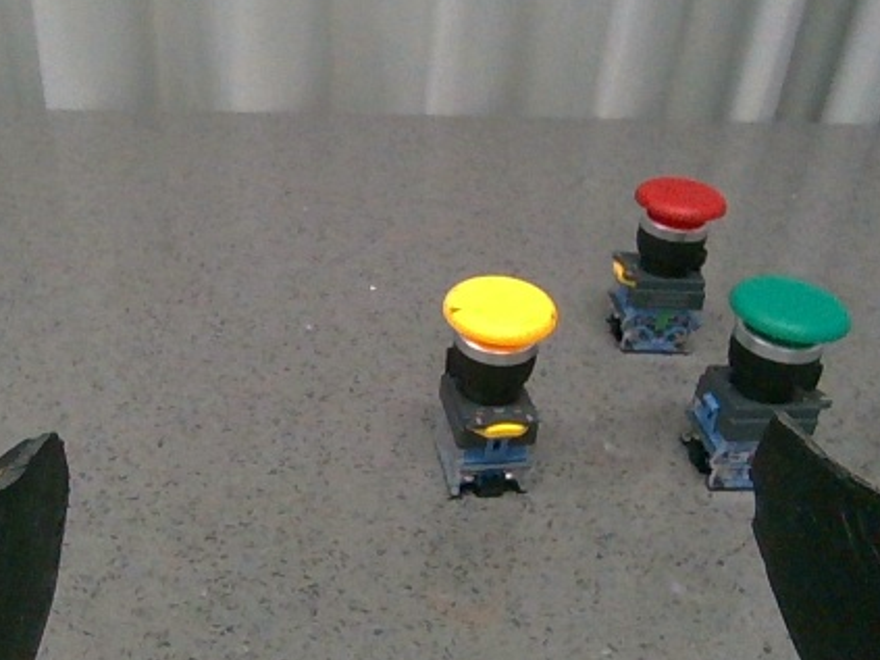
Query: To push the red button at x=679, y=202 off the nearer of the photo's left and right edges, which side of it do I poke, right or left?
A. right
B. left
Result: B
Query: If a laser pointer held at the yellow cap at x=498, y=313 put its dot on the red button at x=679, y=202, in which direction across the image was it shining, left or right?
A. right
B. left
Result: A
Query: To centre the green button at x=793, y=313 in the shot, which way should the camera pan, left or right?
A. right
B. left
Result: A
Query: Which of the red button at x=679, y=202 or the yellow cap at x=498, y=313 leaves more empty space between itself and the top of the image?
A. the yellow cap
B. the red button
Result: A
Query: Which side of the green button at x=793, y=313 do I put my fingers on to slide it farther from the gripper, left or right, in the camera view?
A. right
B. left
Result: B
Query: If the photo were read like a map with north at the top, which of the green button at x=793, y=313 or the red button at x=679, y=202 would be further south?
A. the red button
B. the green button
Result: B
